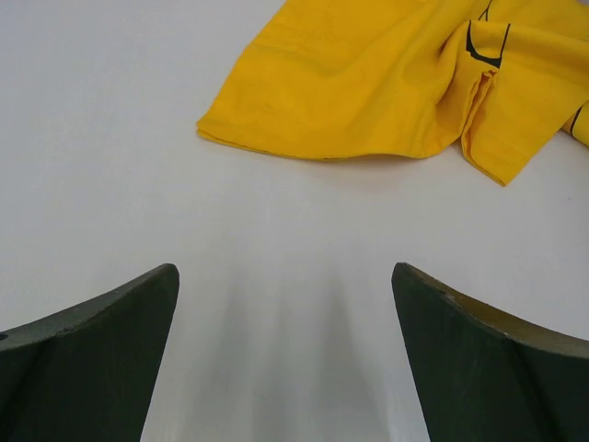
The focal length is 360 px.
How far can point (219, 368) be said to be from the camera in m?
0.19

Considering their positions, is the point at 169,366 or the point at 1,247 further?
the point at 1,247

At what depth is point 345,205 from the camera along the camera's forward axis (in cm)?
25.2

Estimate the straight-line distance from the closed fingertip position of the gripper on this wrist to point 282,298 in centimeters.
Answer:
7.1

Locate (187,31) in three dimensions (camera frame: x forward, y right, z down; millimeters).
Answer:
(350, -105, -188)

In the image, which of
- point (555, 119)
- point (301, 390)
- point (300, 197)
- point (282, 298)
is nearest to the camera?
point (301, 390)

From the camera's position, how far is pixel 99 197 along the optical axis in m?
0.25

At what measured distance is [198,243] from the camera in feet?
0.76

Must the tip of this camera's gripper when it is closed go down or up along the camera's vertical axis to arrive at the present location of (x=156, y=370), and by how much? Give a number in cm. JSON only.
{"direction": "down", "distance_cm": 3.2}

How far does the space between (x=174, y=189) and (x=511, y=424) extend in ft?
0.76

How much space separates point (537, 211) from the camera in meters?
0.26

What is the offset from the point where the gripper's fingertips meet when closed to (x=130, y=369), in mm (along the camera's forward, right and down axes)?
(-44, -45, 23)

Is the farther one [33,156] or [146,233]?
[33,156]

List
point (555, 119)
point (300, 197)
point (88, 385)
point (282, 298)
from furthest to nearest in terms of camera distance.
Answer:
point (555, 119) > point (300, 197) > point (282, 298) > point (88, 385)

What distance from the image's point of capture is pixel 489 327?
0.283ft

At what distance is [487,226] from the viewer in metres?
0.25

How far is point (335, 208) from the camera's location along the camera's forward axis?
25.0 centimetres

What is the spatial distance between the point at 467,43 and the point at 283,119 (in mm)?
162

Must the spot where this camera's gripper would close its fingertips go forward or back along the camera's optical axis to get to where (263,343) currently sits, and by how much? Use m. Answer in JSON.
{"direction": "forward", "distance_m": 0.053}

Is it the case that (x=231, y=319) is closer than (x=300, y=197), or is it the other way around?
(x=231, y=319)

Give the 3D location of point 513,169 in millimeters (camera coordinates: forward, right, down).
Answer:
(269, 165, -41)

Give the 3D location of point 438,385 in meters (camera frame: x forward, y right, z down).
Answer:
(0.108, 0.043, 0.049)

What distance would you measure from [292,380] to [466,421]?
11.6cm

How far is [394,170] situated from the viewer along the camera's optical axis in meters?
0.27

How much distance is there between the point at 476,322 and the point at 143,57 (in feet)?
1.15

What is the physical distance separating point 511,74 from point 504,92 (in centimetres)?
1.9

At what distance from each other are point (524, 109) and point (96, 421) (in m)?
0.34
